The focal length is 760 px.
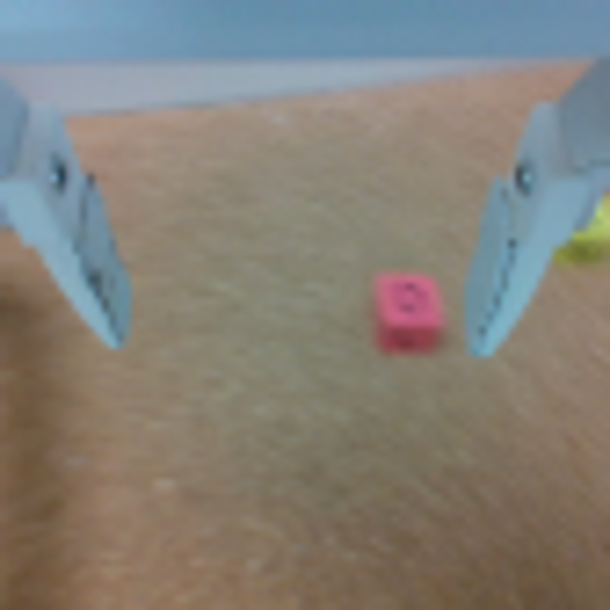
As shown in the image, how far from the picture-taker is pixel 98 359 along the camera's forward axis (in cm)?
45.0

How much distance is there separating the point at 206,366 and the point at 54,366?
8.8 centimetres

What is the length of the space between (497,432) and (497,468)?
2.2 cm

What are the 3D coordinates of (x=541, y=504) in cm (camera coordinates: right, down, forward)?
(12.2, 10.6, 41.1)

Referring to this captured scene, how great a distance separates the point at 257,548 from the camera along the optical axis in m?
0.396

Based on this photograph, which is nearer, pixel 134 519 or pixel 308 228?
pixel 134 519

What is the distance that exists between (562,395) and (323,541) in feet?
0.539

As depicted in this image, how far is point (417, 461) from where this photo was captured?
423 mm

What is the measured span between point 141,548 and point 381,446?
0.138m

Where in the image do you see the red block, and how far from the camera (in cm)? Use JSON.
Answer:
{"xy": [410, 315], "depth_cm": 45.8}

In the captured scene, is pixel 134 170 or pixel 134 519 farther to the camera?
pixel 134 170

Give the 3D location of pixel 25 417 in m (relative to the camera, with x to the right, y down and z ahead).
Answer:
(-0.159, 0.062, 0.428)

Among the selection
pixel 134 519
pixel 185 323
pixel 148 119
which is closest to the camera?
pixel 134 519

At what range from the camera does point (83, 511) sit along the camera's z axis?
0.402m

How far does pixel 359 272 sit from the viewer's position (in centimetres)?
49.3

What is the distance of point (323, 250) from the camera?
19.73 inches

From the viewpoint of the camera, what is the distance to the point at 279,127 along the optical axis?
558mm

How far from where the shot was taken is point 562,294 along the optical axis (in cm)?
48.7
